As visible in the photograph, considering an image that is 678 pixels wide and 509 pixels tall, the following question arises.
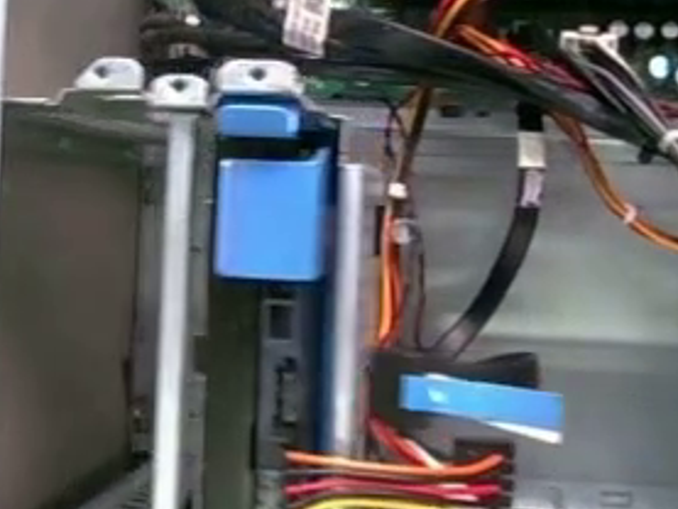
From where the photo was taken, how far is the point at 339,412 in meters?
0.23

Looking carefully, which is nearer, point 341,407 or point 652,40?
point 341,407

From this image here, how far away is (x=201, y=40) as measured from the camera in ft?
1.00

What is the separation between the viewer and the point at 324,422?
22.7 cm

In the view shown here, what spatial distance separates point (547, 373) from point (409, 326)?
5.8 centimetres

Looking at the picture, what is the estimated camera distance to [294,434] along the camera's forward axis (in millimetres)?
221

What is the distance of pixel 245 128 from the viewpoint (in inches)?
8.31

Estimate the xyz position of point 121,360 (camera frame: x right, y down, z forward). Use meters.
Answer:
(-0.079, 0.038, 0.362)

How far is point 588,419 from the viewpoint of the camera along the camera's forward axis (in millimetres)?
362

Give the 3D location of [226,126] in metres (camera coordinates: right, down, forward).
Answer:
(-0.024, -0.028, 0.211)

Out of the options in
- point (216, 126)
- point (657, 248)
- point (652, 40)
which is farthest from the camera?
point (657, 248)

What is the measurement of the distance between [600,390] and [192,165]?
204 mm

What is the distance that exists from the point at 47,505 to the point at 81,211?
0.299 ft

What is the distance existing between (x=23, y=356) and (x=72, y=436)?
4.9 cm

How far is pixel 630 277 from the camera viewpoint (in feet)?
1.17

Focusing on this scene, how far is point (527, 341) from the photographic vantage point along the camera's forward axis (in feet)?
1.19

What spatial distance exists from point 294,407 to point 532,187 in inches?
4.61

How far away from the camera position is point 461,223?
0.36 m

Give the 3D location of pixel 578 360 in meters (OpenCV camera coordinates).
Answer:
(0.089, 0.039, 0.361)

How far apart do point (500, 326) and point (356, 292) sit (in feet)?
0.50

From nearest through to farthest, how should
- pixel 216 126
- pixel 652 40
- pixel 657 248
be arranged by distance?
pixel 216 126 < pixel 652 40 < pixel 657 248

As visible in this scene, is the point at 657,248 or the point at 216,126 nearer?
the point at 216,126

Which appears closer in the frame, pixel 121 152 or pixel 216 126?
pixel 216 126
